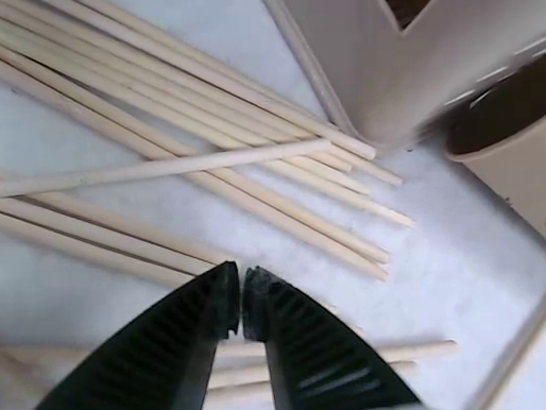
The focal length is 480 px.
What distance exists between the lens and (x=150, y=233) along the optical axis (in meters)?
0.171

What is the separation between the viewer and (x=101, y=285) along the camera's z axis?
0.536 feet

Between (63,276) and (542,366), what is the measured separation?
194mm

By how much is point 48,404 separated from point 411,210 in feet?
0.527

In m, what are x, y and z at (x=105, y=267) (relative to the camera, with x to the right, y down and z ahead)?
(-0.058, 0.022, 0.165)

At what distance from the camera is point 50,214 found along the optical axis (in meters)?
0.163

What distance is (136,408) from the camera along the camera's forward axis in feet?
0.270

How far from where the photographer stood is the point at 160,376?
0.298 feet

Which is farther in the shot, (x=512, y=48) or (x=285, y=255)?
(x=285, y=255)

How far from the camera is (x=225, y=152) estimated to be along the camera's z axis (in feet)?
0.611

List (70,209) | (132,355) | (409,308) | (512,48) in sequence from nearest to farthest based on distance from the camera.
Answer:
(132,355)
(512,48)
(70,209)
(409,308)

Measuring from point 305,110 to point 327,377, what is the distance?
132mm

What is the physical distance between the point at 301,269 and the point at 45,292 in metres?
0.090

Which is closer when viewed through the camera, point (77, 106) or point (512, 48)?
point (512, 48)

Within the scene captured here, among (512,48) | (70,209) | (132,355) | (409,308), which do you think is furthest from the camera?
(409,308)

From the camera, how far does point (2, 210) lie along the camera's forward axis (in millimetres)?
159

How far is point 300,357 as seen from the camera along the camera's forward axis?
9.8 cm

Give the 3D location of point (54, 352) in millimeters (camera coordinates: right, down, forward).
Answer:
(-70, 47, 152)

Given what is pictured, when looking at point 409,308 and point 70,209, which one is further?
point 409,308

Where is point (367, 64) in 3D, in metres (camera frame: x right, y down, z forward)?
(0.034, -0.051, 0.175)

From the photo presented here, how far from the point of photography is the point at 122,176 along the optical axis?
174mm

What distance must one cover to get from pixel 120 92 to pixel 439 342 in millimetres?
157
